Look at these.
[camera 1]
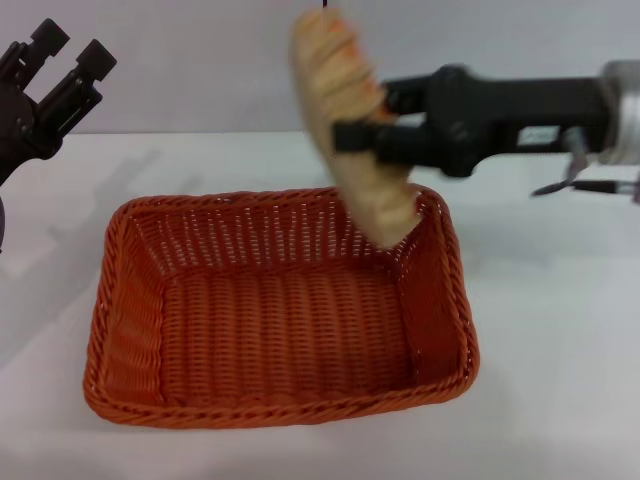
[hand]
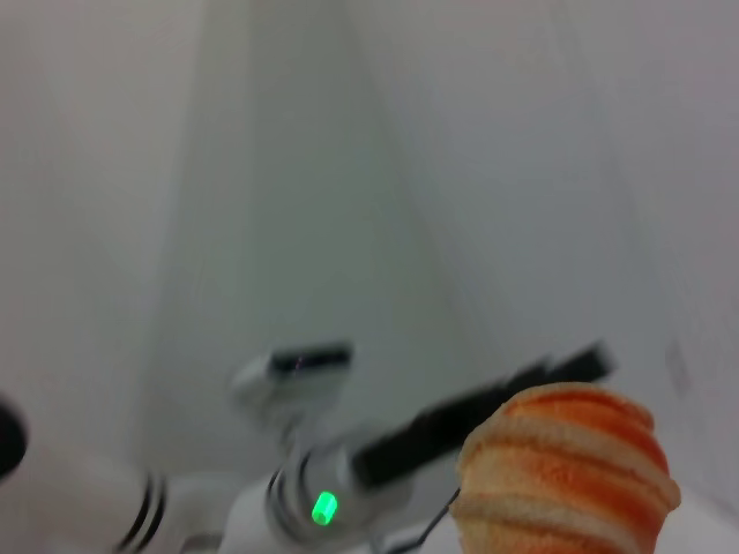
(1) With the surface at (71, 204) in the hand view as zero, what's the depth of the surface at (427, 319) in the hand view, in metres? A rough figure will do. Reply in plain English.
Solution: Compared with the surface at (71, 204) in the hand view, the surface at (427, 319) in the hand view is farther from the lens by 0.17 m.
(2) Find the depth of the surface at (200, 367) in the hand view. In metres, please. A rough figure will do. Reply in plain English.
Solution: From where the picture was taken, the surface at (200, 367) in the hand view is about 0.90 m away.
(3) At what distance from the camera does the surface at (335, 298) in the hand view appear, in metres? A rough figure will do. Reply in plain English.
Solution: The depth at the surface at (335, 298) in the hand view is 0.95 m.
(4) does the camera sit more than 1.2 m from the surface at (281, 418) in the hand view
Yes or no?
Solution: No
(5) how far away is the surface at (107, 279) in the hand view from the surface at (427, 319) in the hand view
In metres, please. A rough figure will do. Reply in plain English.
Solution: Going straight from the surface at (427, 319) in the hand view to the surface at (107, 279) in the hand view covers 0.43 m.
